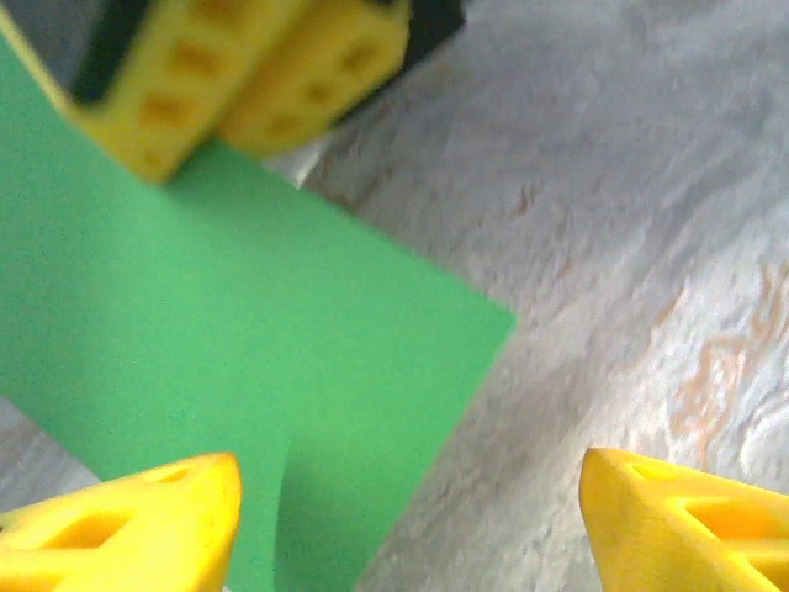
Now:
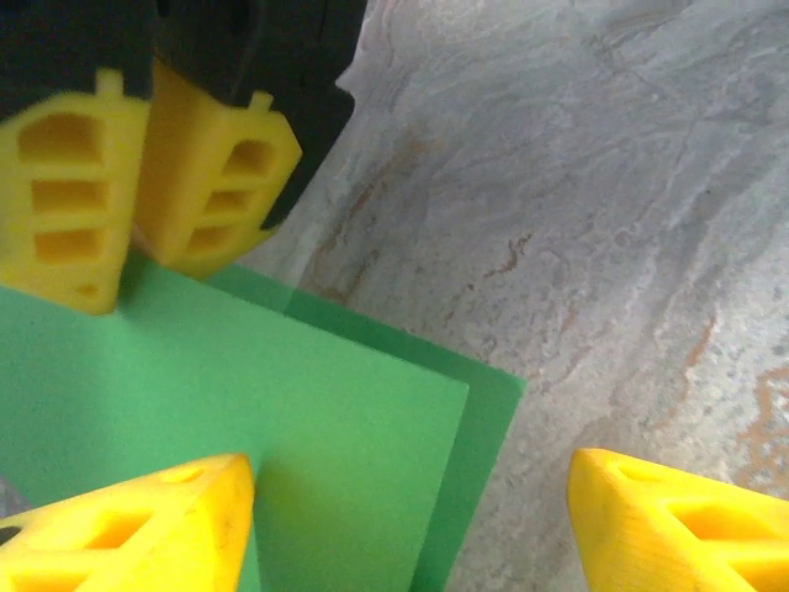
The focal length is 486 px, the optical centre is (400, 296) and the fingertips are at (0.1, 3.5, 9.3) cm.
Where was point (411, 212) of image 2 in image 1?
[431, 138]
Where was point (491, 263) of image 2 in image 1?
[502, 203]
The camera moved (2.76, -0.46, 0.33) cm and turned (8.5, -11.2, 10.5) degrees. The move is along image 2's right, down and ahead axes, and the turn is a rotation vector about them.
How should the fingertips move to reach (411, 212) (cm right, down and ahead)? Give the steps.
Match in image 1: (431, 138)
Lens distortion: small
Without the rotation = (431, 138) rotated by (-8.5, 11.2, -10.5) degrees = (503, 200)
Shift in x = 503 - 411 = 92 px
Pixels from centre = 503 - 400 = 103 px
Depth = (focal length * move right - pixels from centre * move ahead) / shift = (486 * 2.76 - 103 * 0.33) / 92 = (1341.36 - 33.99) / 92 = 1307.37 / 92 = 14.2 cm
Right of the camera = (x - centre x) * depth / focal length = (411 - 400) * 14.2 / 486 = 0.3 cm
Down from the camera = (y - centre y) * depth / focal length = (212 - 296) * 14.2 / 486 = -2.5 cm
From the fingertips = (right, down, depth) - fingertips = (0.3, -2.5, 14.2) - (0.1, 3.5, 9.3) = (0.2, -6.0, 4.9) cm
If I closed now, would that point be between the fingertips? no
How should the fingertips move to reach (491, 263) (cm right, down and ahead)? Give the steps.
Match in image 1: (502, 203)
Lens distortion: small
Without the rotation = (502, 203) rotated by (-8.5, 11.2, -10.5) degrees = (590, 246)
Shift in x = 590 - 491 = 99 px
Pixels from centre = 590 - 400 = 190 px
Depth = (focal length * move right - pixels from centre * move ahead) / shift = (486 * 2.76 - 190 * 0.33) / 99 = (1341.36 - 62.7) / 99 = 1278.66 / 99 = 12.9 cm
Right of the camera = (x - centre x) * depth / focal length = (491 - 400) * 12.9 / 486 = 2.4 cm
Down from the camera = (y - centre y) * depth / focal length = (263 - 296) * 12.9 / 486 = -0.9 cm
From the fingertips = (right, down, depth) - fingertips = (2.4, -0.9, 12.9) - (0.1, 3.5, 9.3) = (2.3, -4.4, 3.6) cm
If I closed now, would that point be between the fingertips? no
